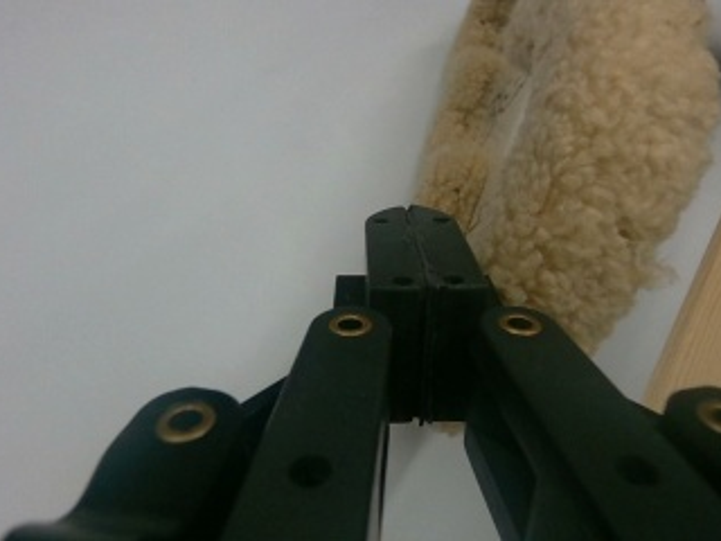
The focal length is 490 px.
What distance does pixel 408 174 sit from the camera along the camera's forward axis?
25.3cm

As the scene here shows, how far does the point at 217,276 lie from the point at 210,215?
37mm

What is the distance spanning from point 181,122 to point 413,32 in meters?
0.186

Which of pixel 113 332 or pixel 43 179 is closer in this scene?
pixel 113 332

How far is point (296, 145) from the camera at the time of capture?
0.266m

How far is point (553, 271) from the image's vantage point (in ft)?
0.344

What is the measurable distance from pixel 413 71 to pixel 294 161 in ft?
0.394

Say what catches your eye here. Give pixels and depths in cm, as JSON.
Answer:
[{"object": "fleece", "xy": [582, 170], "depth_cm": 10.1}]

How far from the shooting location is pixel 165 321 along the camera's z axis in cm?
19.1

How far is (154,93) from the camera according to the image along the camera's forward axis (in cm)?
29.3

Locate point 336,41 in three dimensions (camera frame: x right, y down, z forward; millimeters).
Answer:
(-17, -161, 344)

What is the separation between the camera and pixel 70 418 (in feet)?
0.542

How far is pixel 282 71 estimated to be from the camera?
316mm

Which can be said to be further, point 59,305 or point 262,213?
point 262,213

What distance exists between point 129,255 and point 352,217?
0.324 ft

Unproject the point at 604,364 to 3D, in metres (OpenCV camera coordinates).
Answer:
(0.094, 0.036, 0.186)

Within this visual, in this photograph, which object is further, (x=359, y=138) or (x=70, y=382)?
(x=359, y=138)

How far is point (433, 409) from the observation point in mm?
92
